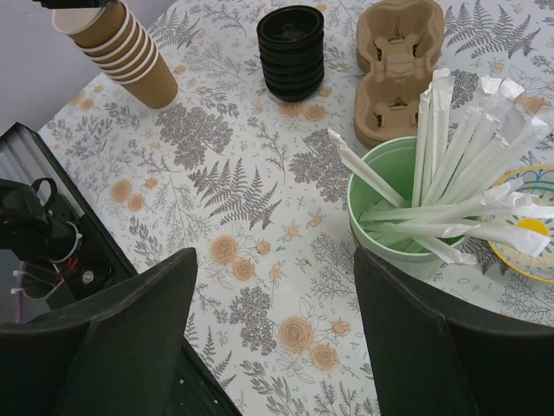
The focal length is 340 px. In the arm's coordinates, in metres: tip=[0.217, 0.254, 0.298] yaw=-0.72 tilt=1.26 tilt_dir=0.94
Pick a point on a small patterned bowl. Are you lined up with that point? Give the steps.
Small patterned bowl: pixel (537, 177)
Where the gripper would land, going straight down: (338, 314)
Offset right in the image: about 0.220 m
Offset up in the image: about 0.129 m
Image right, in the arm's axes = (cos(yaw), sin(yaw)) = (cos(-0.72), sin(-0.72)) = (0.752, -0.659)
Image up, in the arm's axes = (-sin(yaw), cos(yaw)) = (0.659, 0.752)
Move = offset right * image right + offset up * image up = 0.220 * (0.752, -0.659) + 0.129 * (0.659, 0.752) = (0.250, -0.048) m
New position = tip + move = (0.217, 0.254) + (0.250, -0.048) = (0.467, 0.206) m
Distance to move = sqrt(0.250^2 + (-0.048)^2) = 0.255 m
Lined up (within 0.02 m)? 0.255 >= 0.02, so no
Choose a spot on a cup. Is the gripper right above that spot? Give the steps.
Cup: pixel (391, 159)
Where the gripper would land, going straight down: (338, 314)
Offset right in the image: about 0.068 m
Offset up in the image: about 0.124 m
Image right, in the arm's axes = (cos(yaw), sin(yaw)) = (cos(-0.72), sin(-0.72)) = (0.752, -0.659)
Image up, in the arm's axes = (-sin(yaw), cos(yaw)) = (0.659, 0.752)
Move = offset right * image right + offset up * image up = 0.068 * (0.752, -0.659) + 0.124 * (0.659, 0.752) = (0.133, 0.048) m
New position = tip + move = (0.217, 0.254) + (0.133, 0.048) = (0.350, 0.302) m
Distance to move = sqrt(0.133^2 + 0.048^2) = 0.141 m
Lined up (within 0.02 m)? 0.141 >= 0.02, so no
